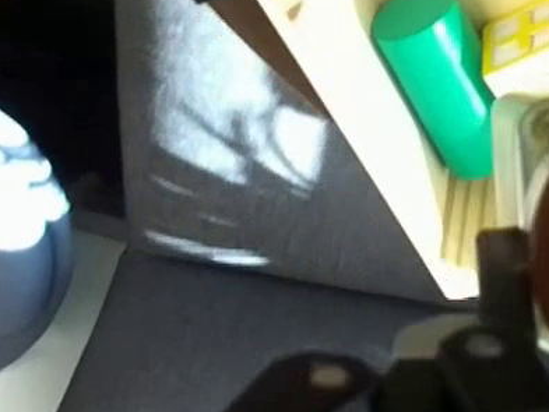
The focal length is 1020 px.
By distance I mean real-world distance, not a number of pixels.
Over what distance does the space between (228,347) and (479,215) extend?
3.551 ft

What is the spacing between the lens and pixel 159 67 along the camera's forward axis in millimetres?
1243

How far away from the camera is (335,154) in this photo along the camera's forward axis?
125.9 cm

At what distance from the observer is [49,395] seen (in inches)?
68.09

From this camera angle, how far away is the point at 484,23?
0.32 metres

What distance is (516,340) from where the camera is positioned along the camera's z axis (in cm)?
12.4

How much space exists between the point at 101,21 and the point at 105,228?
332 mm

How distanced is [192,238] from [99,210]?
280mm

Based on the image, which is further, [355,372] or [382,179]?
[382,179]

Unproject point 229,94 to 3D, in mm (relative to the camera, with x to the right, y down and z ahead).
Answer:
(-49, -133, 1237)

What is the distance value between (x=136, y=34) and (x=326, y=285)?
1.403ft

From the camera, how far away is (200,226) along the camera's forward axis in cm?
141.3

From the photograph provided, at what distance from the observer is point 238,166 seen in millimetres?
1308

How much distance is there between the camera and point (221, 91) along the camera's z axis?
123.7 cm

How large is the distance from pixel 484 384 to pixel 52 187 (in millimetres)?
1438

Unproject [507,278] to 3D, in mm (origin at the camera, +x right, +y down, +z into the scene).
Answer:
(33, 10, 142)

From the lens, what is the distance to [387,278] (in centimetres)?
139.6

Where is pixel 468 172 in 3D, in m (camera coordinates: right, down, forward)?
(0.063, -0.011, 0.331)

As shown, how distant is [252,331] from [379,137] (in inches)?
44.13
